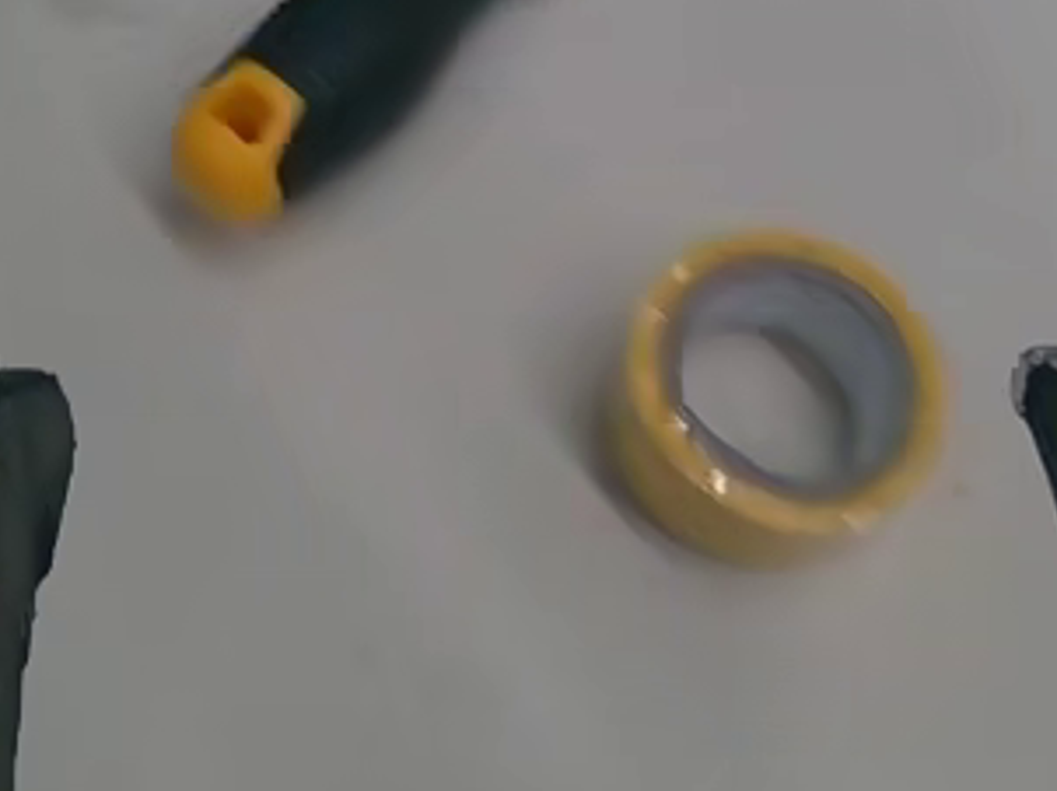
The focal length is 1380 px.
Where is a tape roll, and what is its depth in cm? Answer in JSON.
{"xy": [782, 288], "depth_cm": 20.4}
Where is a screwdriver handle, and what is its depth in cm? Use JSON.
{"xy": [344, 61], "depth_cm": 19.9}
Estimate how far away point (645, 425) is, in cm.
18.4
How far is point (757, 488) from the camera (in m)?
0.182
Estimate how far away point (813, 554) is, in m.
0.188
